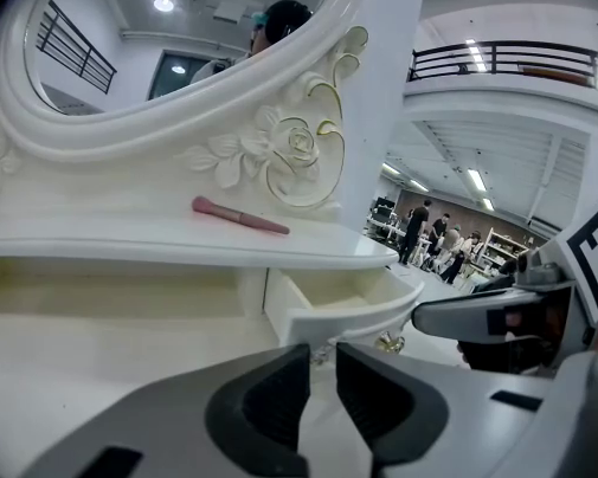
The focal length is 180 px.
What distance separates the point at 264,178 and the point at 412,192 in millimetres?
4885

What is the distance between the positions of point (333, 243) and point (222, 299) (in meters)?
0.142

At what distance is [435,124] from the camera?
7.176 feet

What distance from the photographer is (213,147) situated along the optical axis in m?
0.192

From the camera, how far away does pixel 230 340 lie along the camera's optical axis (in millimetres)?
145

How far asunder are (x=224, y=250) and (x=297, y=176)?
16.6cm

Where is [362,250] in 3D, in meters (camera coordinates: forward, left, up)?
(0.186, -0.069, -0.012)

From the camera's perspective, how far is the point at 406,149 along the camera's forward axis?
3151 millimetres

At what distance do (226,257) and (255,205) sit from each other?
13.5 cm

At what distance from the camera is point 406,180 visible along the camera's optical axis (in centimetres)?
363.9

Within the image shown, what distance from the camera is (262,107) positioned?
0.637 feet

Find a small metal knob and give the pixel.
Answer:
[390, 342]

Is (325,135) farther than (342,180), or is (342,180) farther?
(342,180)

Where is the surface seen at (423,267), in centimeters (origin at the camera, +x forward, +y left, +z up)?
(350.1, -285.8, -62.0)

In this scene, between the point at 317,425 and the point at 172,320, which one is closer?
the point at 317,425

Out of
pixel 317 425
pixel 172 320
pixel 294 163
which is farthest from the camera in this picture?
pixel 294 163

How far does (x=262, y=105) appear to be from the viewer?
0.634 feet

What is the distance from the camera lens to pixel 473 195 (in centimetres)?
297.0
